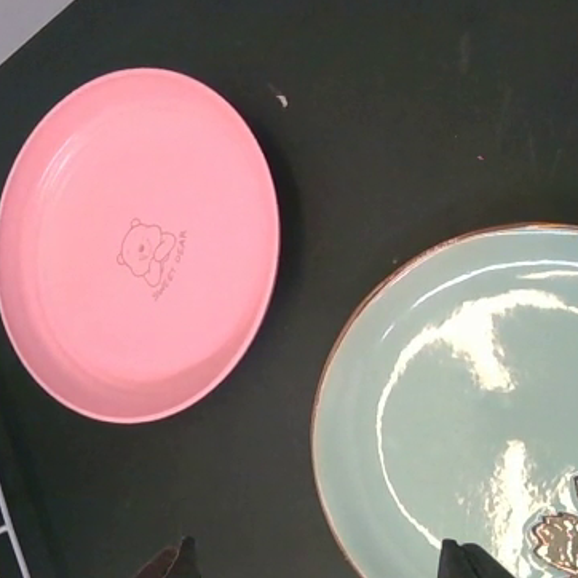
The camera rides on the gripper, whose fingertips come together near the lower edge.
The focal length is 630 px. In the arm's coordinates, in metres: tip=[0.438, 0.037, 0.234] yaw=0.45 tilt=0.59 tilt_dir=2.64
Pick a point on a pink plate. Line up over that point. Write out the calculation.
Pink plate: pixel (136, 253)
Where the gripper would land: (483, 436)
Error right in the image ≈ -0.201 m
Error up in the image ≈ 0.103 m
Image right, in the arm's axes = (cos(yaw), sin(yaw)) = (cos(0.45), sin(0.45)) = (0.900, 0.435)
Image up, in the arm's axes = (-sin(yaw), cos(yaw)) = (-0.435, 0.900)
Move = error right × image right + error up × image up = -0.201 × (0.900, 0.435) + 0.103 × (-0.435, 0.900) = (-0.226, 0.005) m
Target = tip + move = (0.438, 0.037) + (-0.226, 0.005) = (0.212, 0.042) m
Length of the move = √((-0.226)² + 0.005²) = 0.226 m
Lined up to begin with (within 0.02 m)? 0.226 ≥ 0.02, so no
